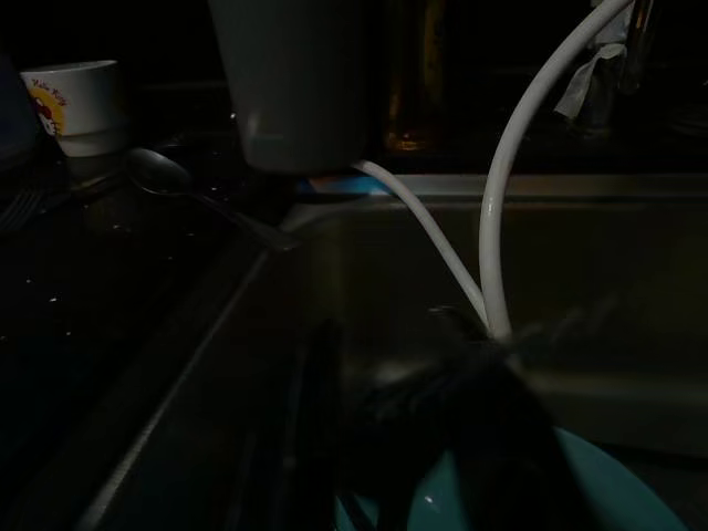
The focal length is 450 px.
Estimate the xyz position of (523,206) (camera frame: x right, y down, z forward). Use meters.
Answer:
(0.130, -0.040, 0.339)

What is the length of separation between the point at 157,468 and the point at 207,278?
101mm

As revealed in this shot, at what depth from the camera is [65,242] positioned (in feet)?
0.90

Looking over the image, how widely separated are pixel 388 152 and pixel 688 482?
351 mm

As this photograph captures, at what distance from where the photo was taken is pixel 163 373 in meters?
0.20

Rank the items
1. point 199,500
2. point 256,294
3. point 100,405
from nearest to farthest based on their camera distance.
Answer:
point 100,405 → point 199,500 → point 256,294

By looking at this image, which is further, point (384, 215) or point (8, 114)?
point (8, 114)

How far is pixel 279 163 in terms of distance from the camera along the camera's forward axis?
350mm

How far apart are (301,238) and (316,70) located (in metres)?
0.12

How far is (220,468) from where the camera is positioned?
0.23 meters

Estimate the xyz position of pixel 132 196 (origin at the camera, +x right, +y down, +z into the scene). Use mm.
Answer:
(-170, -48, 337)

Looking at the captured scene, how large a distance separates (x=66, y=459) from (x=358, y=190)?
0.27 meters

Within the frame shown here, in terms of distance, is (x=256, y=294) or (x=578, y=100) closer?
(x=256, y=294)

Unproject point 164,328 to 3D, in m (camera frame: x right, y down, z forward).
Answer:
(-0.092, 0.033, 0.212)

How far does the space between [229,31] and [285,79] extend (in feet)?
0.17

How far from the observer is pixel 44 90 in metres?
0.40

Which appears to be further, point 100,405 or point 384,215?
point 384,215

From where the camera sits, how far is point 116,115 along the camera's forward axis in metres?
0.44

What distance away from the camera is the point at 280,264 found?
312 millimetres

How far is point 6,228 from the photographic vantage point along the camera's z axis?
29.7cm

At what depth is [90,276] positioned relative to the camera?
0.782 feet

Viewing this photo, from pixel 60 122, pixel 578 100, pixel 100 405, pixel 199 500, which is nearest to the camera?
pixel 100 405

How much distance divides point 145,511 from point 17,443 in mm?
55
